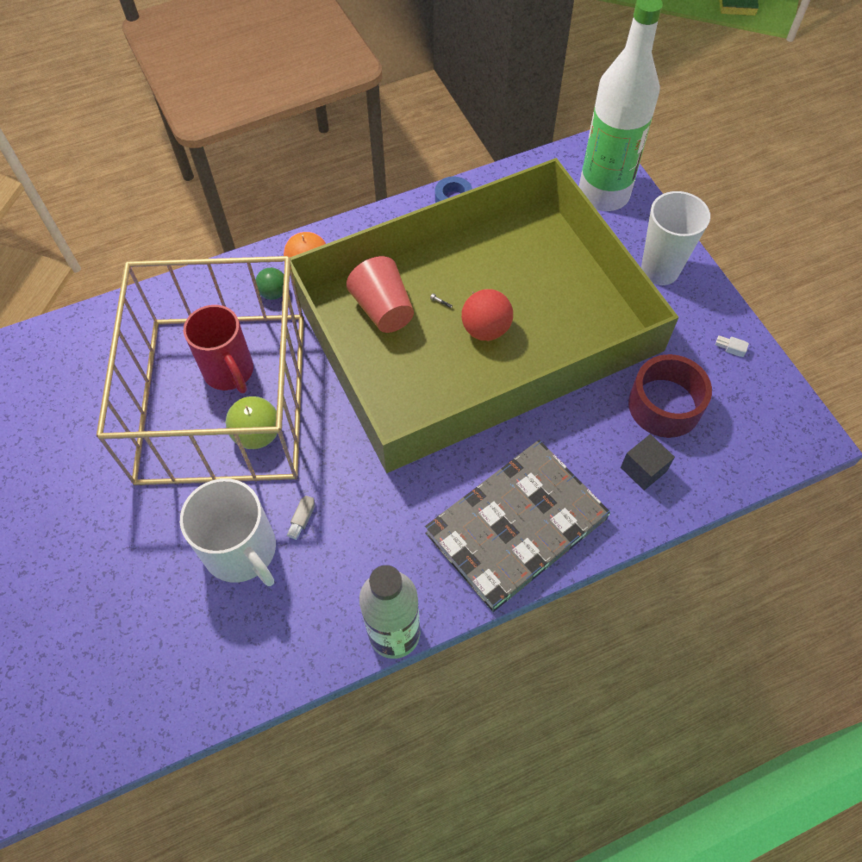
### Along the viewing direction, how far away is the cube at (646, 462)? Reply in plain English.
About 995 millimetres.

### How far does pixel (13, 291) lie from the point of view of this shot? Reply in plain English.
Its depth is about 2016 millimetres.

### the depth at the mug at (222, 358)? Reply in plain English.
Estimated at 1030 millimetres.

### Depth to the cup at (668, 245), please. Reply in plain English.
Around 1084 millimetres.

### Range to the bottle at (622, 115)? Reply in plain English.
It's about 1079 millimetres away.

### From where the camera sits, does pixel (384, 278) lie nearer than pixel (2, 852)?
Yes.

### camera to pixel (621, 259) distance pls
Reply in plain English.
The depth is 1115 millimetres.

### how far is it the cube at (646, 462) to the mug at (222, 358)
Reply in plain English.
I'd say 519 millimetres.

